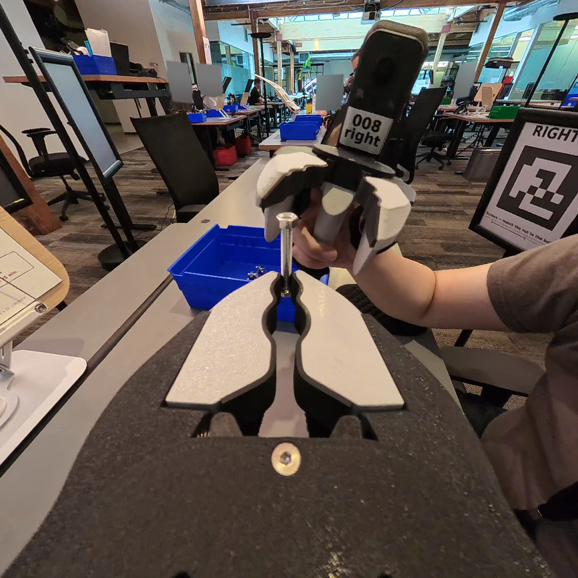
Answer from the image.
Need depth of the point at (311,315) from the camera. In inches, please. 3.7 inches
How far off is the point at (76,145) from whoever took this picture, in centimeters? 405.0 centimeters
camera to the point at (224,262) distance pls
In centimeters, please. 65.2 centimeters
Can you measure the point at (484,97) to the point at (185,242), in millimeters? 4872 millimeters
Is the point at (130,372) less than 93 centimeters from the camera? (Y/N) Y
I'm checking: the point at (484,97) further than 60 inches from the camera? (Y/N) Y
